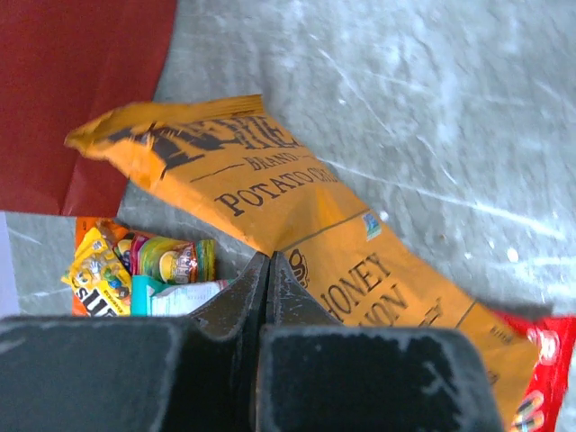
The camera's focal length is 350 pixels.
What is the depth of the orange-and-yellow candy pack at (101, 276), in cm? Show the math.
Actual size ~ 4.8 cm
Endpoints: (76, 294), (121, 263)
Size in pixels = sqrt((121 - 76)**2 + (294 - 263)**2) = 55 px
Distance = focal length * actual size / size in pixels = 350 * 4.8 / 55 = 30.5 cm
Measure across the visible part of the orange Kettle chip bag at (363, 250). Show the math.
Actual size ~ 29.4 cm
Endpoints: (136, 103), (535, 361)
Size in pixels = sqrt((535 - 136)**2 + (361 - 103)**2) = 475 px
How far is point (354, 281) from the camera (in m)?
0.20
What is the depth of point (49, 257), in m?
0.43
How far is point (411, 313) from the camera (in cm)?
21.5
